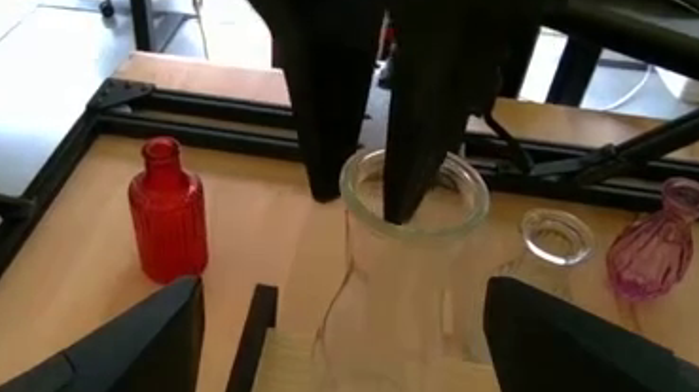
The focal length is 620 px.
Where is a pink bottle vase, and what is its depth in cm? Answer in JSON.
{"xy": [648, 260], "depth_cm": 50.6}
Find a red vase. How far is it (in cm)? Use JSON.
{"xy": [163, 188], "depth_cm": 47.7}
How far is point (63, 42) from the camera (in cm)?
248.9
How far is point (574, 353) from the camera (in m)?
0.078
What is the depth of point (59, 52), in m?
2.423
